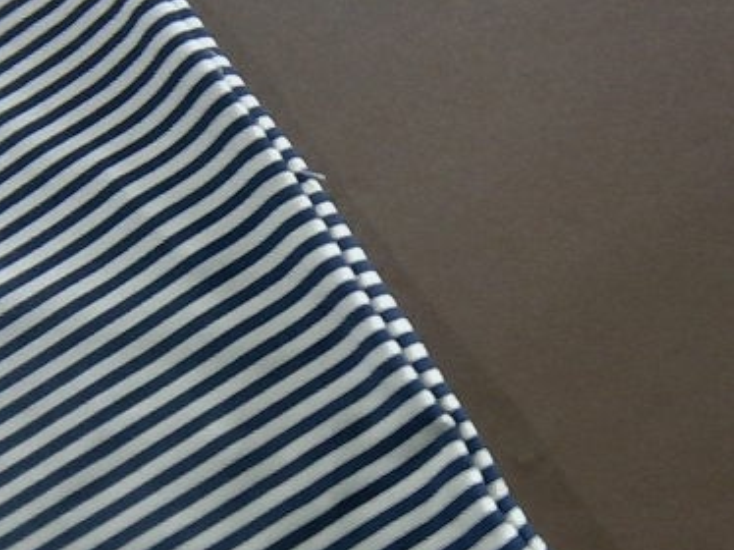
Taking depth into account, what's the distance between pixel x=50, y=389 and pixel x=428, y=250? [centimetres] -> ~9.2 cm
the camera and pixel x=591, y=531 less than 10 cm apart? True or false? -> false
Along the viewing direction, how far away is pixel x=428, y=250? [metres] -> ~0.201 m
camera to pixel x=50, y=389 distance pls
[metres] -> ~0.211 m
